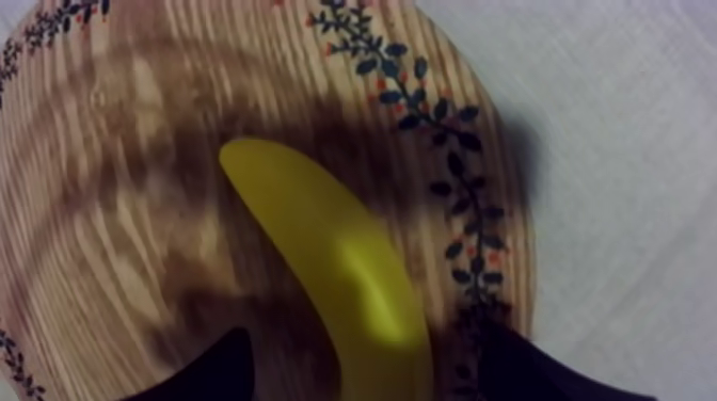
The yellow banana at 341,256 lies at a distance from the round wooden board at 128,213 of about 10.9 centimetres.
The actual distance between the spot at pixel 159,174 and the spot at pixel 92,105 is close to 5.3 centimetres.
The distance from the camera to the round wooden board at 128,213 is 17.4 centimetres.
The yellow banana at 341,256 is at a depth of 14.2 centimetres.
Out of the spot at pixel 36,364 and the spot at pixel 92,105, the one further from the camera is the spot at pixel 36,364.
Looking through the camera, the spot at pixel 234,301 is about 17.7 centimetres away.
The spot at pixel 641,252 is at a depth of 16.2 centimetres.
